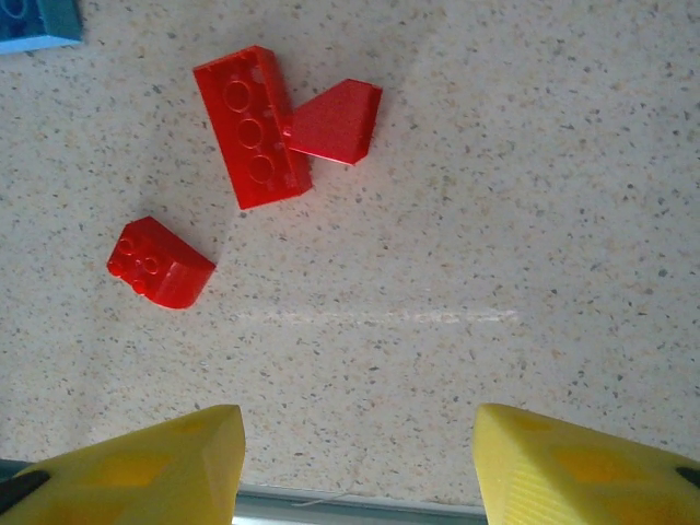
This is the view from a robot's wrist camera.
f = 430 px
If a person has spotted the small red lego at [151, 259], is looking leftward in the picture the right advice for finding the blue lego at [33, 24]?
yes

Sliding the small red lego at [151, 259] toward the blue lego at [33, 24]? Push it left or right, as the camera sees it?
left

